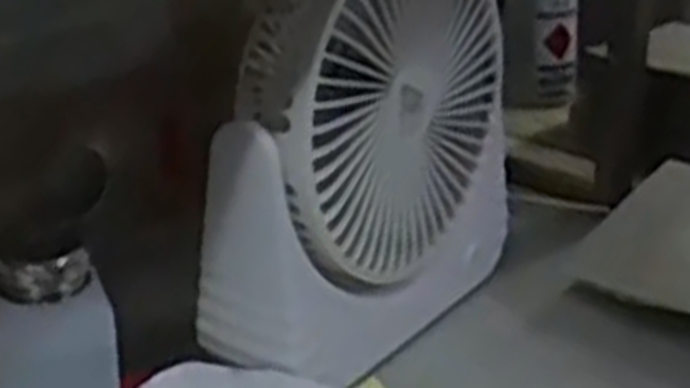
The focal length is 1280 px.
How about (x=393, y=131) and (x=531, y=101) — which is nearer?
(x=393, y=131)

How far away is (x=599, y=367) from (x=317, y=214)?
0.176 metres

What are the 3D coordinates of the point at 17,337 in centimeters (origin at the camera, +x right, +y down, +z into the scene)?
(-13.2, 5.8, 51.5)

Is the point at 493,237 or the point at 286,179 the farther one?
the point at 493,237

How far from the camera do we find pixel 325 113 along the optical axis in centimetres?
53.9

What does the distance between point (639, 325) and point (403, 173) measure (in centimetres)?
14.5

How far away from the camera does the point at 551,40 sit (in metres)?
1.005

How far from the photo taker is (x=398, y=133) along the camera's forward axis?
1.964 ft

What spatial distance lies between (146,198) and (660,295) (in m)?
0.294

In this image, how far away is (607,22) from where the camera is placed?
902 millimetres

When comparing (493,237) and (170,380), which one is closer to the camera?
(170,380)

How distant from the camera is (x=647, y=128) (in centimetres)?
88.4

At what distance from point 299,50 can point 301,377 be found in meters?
0.143

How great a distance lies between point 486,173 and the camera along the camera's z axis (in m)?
0.676

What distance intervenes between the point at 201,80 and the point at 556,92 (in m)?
0.367

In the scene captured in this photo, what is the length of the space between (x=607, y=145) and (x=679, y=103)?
57mm

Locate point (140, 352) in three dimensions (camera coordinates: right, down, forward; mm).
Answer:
(-121, 94, 760)

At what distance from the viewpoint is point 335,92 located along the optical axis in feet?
1.792

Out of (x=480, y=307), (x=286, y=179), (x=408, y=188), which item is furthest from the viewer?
(x=480, y=307)

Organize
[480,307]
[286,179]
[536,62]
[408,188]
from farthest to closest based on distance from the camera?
[536,62], [480,307], [408,188], [286,179]

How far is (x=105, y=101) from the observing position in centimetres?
72.8

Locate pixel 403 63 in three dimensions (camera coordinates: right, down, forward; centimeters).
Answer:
(2.7, -6.0, 59.3)

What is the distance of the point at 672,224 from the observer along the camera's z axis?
2.255 ft
